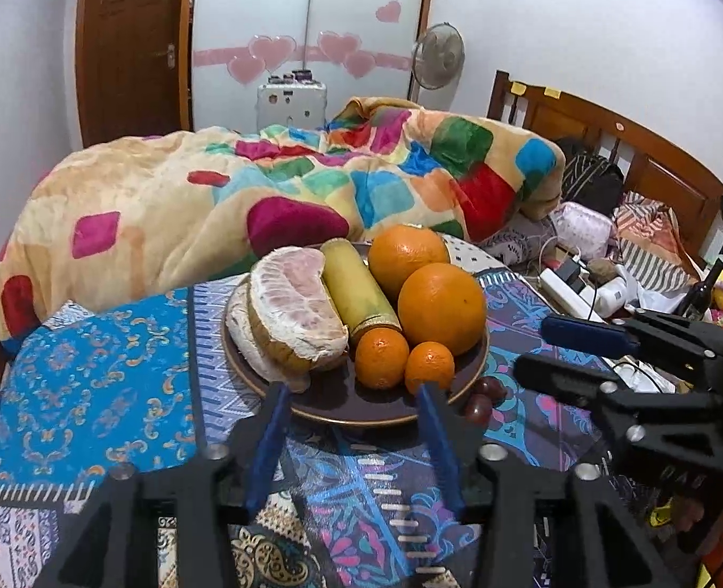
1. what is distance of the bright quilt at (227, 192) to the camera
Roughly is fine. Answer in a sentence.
It's 45 cm away.
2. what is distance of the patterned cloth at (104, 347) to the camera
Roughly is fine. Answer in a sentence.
It's 21 cm away.
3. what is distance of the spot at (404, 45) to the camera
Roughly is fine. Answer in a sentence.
It's 174 cm away.
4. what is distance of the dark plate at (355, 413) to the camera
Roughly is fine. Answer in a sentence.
It's 17 cm away.
